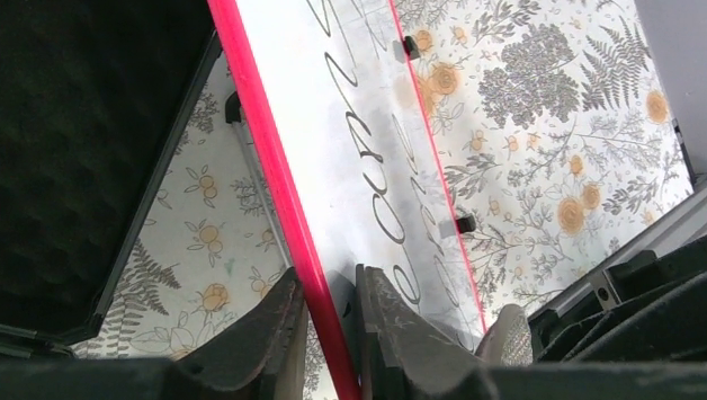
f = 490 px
Q: Find how much deeper the spot at (30,80) is than the spot at (259,345) in this image. [inches] No need to be exact.
A: approximately 4 inches
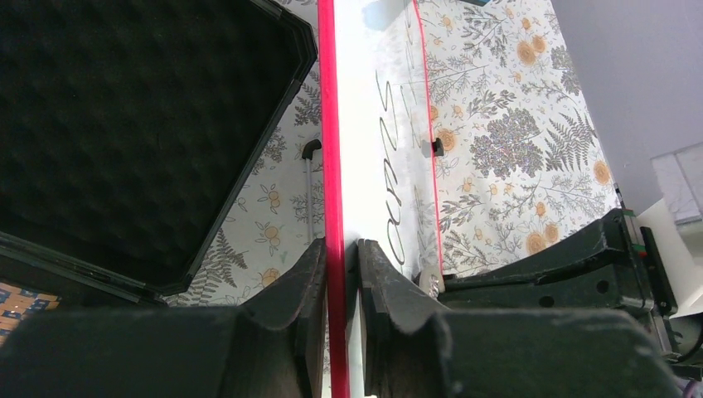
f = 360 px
Q: Find how much deeper the spot at (526,59) is than the spot at (134,138) in this image. [inches] No need to be exact.
A: approximately 13 inches
